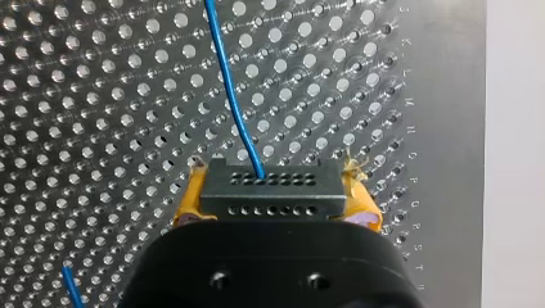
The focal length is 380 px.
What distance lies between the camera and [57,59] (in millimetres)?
276

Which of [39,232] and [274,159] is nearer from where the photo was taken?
[274,159]

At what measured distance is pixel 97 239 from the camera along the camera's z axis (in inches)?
13.24

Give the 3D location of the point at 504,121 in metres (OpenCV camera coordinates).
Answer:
(0.164, -0.026, 0.273)

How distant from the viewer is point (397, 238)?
1.013 ft

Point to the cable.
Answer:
[229, 96]

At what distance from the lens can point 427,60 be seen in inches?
10.02

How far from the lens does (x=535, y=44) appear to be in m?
0.25

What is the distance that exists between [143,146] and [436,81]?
217 millimetres

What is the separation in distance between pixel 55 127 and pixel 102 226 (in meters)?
0.09

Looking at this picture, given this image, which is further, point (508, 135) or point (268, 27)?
point (508, 135)

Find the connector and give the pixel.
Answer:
(270, 186)

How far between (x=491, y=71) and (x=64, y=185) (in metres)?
0.33

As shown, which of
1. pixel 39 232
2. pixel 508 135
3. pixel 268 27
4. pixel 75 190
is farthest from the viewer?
pixel 39 232

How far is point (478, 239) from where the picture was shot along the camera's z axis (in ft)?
0.99

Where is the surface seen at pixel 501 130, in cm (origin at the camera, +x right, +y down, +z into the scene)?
(16.4, -2.0, 27.5)

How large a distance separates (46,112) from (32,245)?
131 millimetres

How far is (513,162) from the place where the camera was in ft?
0.93

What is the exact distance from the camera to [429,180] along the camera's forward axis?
0.29 m
